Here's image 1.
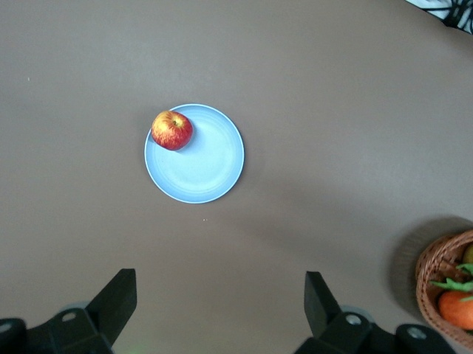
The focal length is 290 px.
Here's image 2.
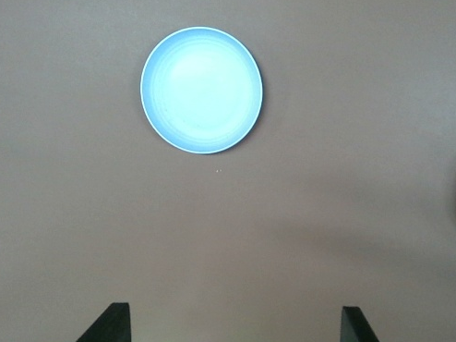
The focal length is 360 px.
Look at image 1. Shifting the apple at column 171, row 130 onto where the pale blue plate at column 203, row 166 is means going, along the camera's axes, 0.051 m right, 0.063 m down and 0.074 m forward.
